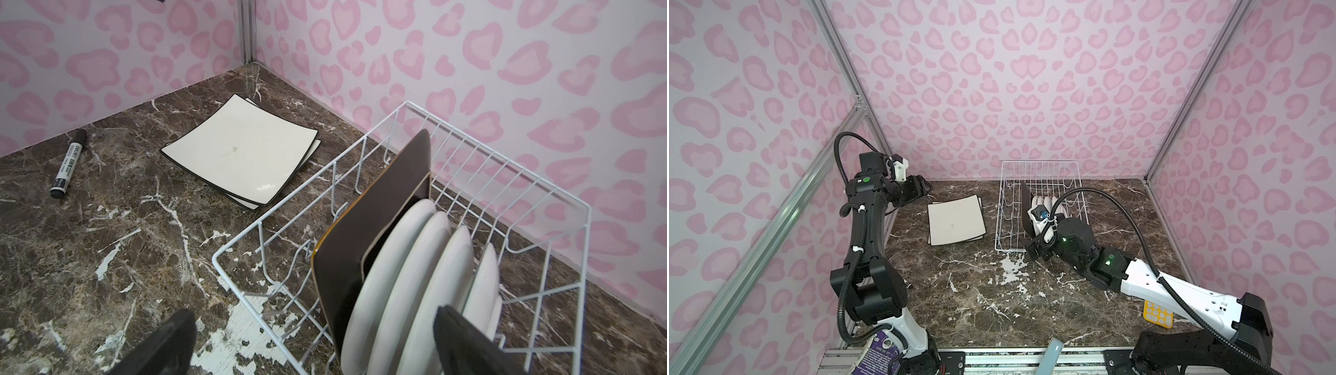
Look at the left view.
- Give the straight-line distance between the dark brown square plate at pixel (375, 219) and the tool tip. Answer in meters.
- The dark brown square plate at pixel (375, 219) lies roughly 0.124 meters from the fingertips.
